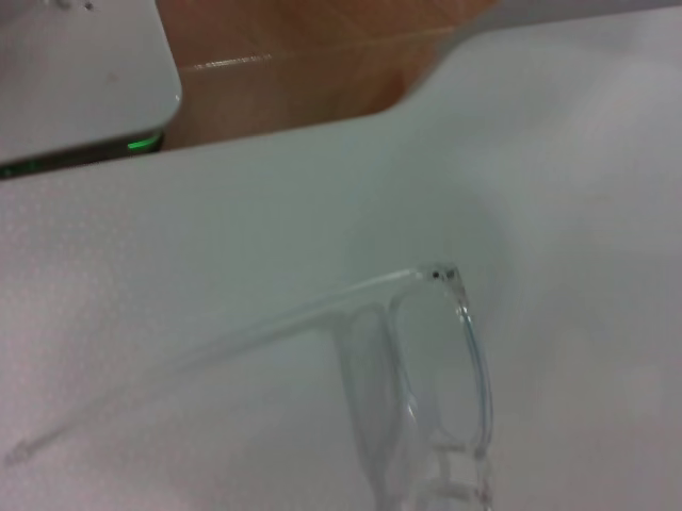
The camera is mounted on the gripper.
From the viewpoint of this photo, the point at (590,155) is 27.0cm away.
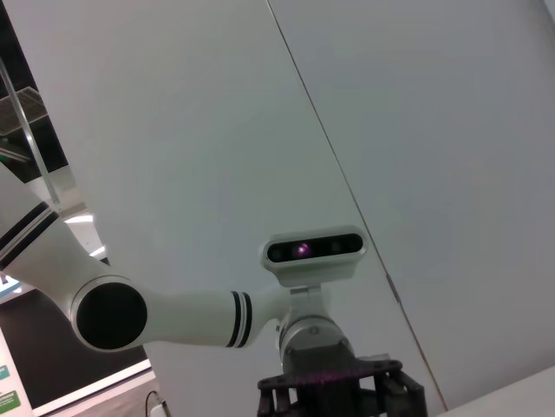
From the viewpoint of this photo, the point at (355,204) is 82.3cm away.
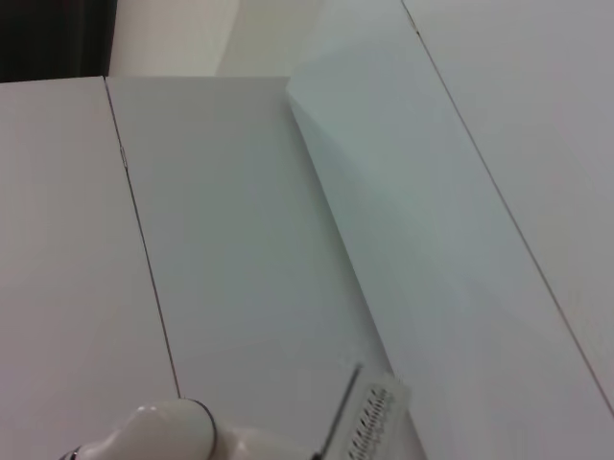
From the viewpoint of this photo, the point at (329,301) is 101.2cm away.
